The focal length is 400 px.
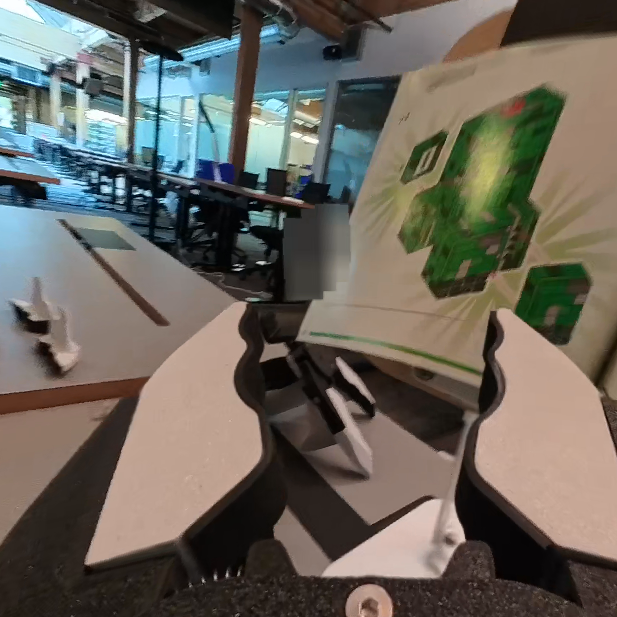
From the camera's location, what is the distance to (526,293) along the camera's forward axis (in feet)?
0.49

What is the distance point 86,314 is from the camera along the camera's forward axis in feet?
2.02

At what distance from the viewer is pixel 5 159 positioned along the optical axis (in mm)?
2873

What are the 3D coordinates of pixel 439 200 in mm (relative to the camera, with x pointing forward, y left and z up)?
(199, -69, 54)

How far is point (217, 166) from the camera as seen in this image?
12.045ft

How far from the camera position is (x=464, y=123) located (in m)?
0.21

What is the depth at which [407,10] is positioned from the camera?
4525 millimetres

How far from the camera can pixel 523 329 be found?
0.334 ft

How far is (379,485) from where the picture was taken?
14.09 inches

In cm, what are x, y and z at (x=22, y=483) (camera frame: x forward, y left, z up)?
(32.1, 20.3, -13.0)

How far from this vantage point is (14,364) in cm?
45.2

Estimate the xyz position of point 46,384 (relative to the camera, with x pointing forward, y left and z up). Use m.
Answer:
(0.419, 0.240, -0.075)

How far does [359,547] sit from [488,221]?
249 millimetres
